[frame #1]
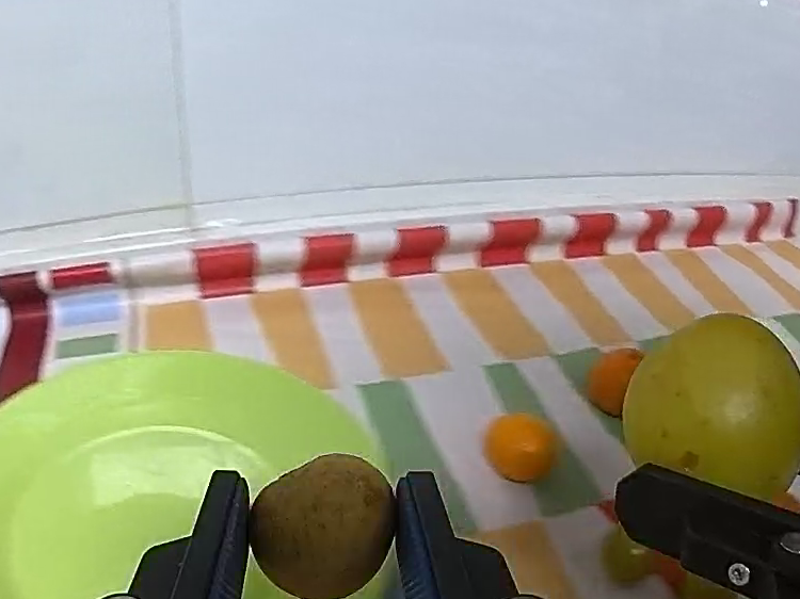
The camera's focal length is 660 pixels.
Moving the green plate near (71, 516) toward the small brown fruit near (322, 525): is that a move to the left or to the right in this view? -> Right.
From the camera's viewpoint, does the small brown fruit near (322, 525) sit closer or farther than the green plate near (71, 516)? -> Closer.
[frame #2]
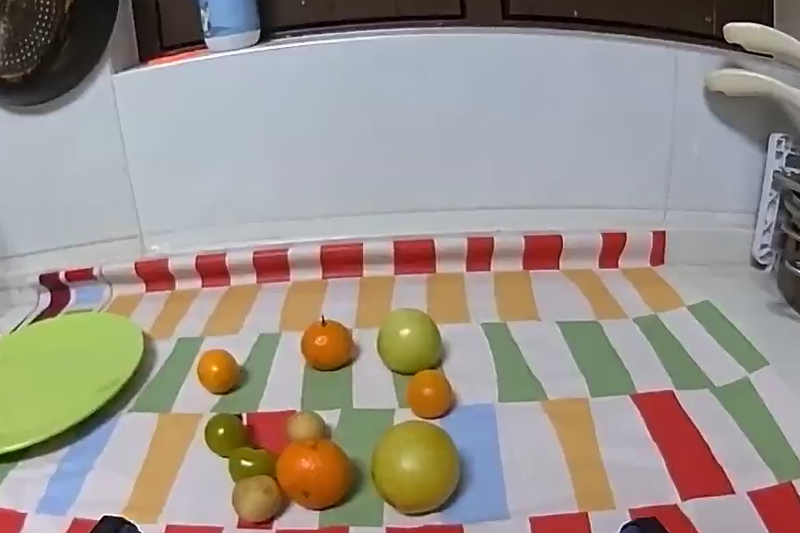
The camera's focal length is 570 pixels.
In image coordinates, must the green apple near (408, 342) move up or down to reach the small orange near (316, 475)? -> Down.
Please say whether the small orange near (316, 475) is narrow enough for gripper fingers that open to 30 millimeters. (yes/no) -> No.
